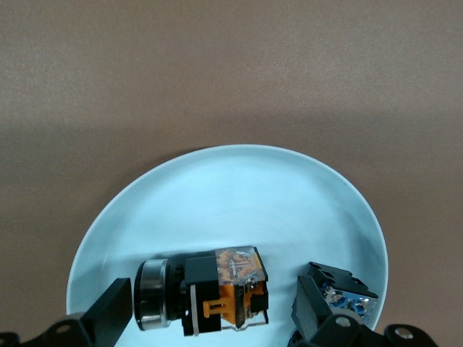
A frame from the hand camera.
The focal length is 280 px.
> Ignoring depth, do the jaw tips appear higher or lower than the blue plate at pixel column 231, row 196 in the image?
lower
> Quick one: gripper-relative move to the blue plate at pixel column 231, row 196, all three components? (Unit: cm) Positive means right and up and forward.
[0.9, 5.1, 0.3]
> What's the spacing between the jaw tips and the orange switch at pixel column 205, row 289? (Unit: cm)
2.6
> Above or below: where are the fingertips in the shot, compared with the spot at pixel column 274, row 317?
above
